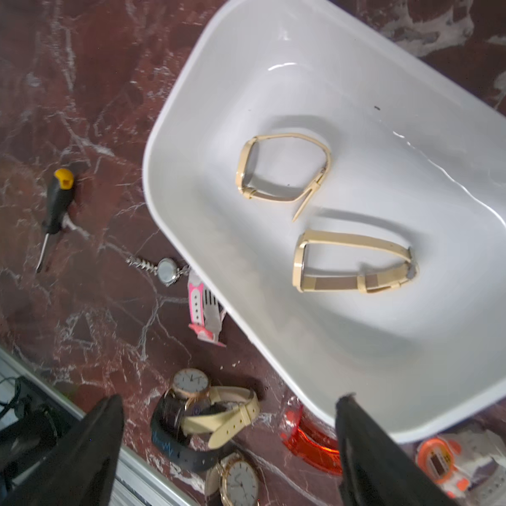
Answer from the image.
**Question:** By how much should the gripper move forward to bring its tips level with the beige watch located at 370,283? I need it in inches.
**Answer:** 4 inches

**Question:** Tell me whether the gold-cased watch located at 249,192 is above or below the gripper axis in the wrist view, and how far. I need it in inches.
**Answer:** up by 1 inch

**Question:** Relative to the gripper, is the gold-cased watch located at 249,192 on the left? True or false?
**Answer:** false

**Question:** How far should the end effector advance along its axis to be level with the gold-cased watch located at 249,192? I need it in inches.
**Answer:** 6 inches

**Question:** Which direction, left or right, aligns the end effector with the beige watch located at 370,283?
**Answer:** right

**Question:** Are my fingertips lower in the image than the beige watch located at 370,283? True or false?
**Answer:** true

